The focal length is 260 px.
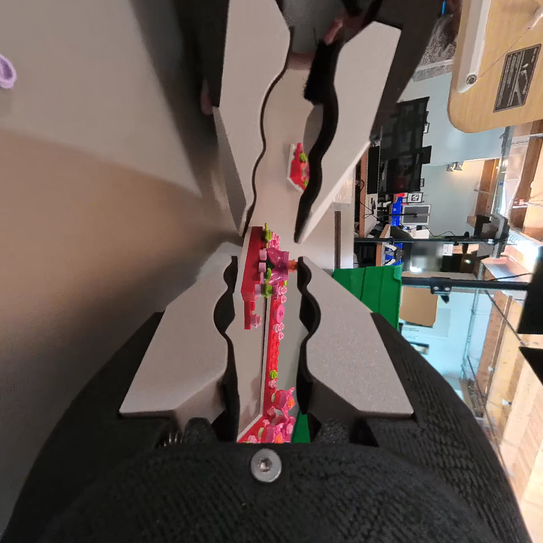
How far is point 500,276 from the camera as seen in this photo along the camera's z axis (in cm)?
457.3

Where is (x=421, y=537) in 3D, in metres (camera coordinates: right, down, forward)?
(0.024, 0.042, 0.040)

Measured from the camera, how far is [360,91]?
4.73 inches

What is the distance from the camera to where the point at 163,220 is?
0.12m

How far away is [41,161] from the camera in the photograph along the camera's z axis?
3.18 inches

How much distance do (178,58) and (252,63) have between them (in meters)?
0.04

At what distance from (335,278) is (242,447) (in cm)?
39.0

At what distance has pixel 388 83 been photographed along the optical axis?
121mm

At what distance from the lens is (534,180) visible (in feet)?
16.41

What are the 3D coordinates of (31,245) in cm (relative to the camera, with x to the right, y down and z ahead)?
(-7.3, -0.8, 7.9)

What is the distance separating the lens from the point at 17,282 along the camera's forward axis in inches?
2.99

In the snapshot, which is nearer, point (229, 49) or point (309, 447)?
point (309, 447)

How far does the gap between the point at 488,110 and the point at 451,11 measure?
2360mm

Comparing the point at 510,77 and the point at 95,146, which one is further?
the point at 510,77

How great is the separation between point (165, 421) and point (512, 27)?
0.57m

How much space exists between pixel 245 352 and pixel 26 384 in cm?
13.3

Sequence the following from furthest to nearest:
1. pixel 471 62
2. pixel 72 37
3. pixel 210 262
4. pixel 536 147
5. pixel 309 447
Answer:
1. pixel 536 147
2. pixel 471 62
3. pixel 210 262
4. pixel 72 37
5. pixel 309 447

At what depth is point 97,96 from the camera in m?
0.10

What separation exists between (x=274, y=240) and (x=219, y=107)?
0.07 m

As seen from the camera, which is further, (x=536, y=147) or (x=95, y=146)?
(x=536, y=147)

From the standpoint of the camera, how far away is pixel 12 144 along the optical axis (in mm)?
75

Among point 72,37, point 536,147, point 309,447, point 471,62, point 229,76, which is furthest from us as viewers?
point 536,147

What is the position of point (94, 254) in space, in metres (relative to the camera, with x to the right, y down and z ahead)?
(-0.065, -0.006, 0.095)
